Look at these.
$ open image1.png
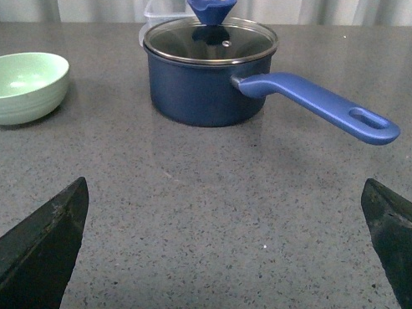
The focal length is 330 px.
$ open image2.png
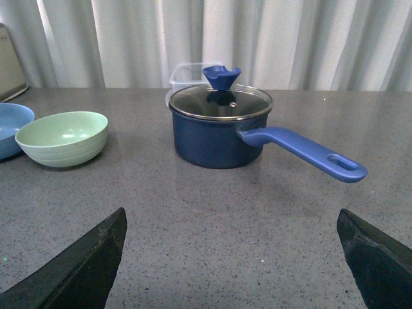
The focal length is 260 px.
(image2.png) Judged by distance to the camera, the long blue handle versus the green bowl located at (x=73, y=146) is closer.
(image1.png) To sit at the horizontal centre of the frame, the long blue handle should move left.
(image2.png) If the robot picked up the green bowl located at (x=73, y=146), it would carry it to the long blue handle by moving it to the right in the frame.
